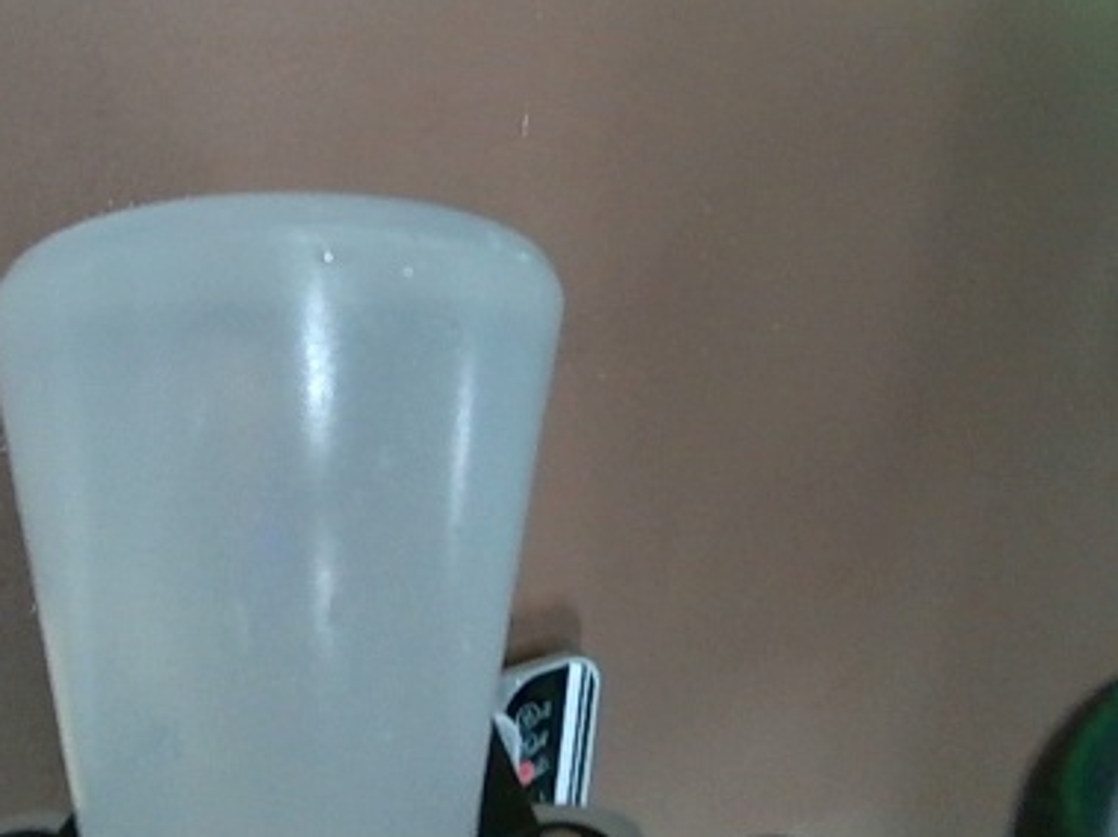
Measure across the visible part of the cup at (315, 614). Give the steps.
Actual size: about 5.0 cm
Edges: (39, 614), (505, 614)
Apparent size = 505 - 39 = 466 px
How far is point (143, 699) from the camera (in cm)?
11.2
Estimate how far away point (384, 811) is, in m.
0.109
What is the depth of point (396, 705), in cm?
11.2
